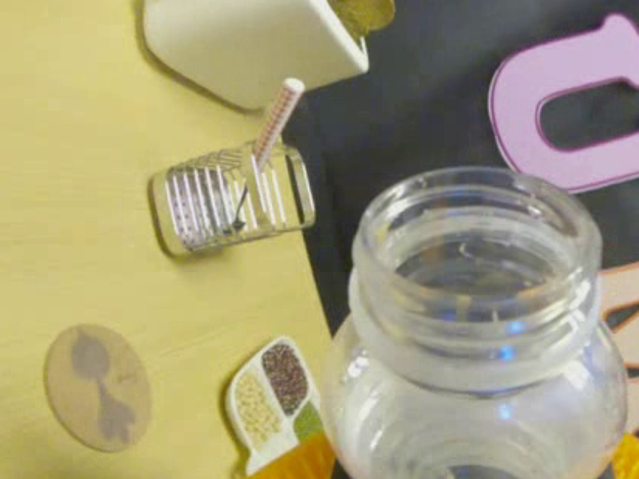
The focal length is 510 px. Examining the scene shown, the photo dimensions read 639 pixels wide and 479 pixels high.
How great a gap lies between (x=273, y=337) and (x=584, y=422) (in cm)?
42.8

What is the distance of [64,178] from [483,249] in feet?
0.997

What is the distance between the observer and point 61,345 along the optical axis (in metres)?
0.263

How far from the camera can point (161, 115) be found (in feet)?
1.393

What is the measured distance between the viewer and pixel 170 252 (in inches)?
15.51

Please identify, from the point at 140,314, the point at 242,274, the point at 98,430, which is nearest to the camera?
the point at 98,430

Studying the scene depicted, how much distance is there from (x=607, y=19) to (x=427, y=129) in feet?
1.252

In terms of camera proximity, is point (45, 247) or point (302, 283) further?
point (302, 283)

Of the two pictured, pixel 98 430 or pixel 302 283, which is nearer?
pixel 98 430

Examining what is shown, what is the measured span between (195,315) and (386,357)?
33.5 centimetres

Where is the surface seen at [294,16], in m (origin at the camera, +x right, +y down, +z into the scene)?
(-0.033, -0.209, 0.386)

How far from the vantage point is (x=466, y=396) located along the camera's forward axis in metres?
0.081

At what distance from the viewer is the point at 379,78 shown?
80.2 cm

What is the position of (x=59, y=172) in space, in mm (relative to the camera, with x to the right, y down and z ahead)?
(-177, -47, 304)

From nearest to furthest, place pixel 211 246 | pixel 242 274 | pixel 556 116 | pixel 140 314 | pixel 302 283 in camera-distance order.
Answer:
pixel 140 314 → pixel 211 246 → pixel 242 274 → pixel 302 283 → pixel 556 116

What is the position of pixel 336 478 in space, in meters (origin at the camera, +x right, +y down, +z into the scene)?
(0.000, 0.066, 0.112)

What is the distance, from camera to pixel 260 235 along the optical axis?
406 mm

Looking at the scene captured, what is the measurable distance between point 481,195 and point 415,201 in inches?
0.48

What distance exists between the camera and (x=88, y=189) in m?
0.326

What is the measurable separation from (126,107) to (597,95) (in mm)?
677

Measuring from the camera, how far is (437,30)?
77.5 centimetres

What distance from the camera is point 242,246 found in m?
0.498

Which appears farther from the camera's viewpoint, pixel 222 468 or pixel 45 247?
pixel 222 468
